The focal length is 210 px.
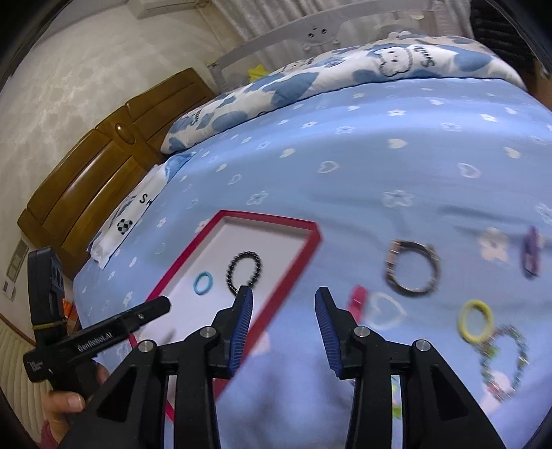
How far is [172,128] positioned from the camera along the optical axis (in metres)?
1.154

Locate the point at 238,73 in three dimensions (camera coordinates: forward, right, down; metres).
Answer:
(1.348, -0.347, -1.346)

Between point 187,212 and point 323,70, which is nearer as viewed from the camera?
point 187,212

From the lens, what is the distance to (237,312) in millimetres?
94

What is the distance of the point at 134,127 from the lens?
3.312ft

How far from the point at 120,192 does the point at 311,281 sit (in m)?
1.283

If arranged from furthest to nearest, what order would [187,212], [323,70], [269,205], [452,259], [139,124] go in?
[139,124], [323,70], [187,212], [269,205], [452,259]

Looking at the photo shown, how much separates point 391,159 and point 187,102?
5.341ft

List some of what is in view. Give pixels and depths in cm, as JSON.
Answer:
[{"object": "blue sheet", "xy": [380, 155], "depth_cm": 31.7}, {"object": "tray", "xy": [193, 252], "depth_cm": 35.5}]

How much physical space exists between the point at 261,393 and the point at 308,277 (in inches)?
5.42

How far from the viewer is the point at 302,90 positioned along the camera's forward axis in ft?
2.407

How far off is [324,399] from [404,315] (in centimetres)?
10.3

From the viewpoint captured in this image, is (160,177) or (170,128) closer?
(160,177)

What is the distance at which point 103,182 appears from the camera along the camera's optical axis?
89.2cm

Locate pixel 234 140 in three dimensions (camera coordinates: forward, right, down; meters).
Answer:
(0.755, -0.179, -0.372)

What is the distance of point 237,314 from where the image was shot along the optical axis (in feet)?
0.302

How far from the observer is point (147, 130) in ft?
3.552

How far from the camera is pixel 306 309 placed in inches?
8.31
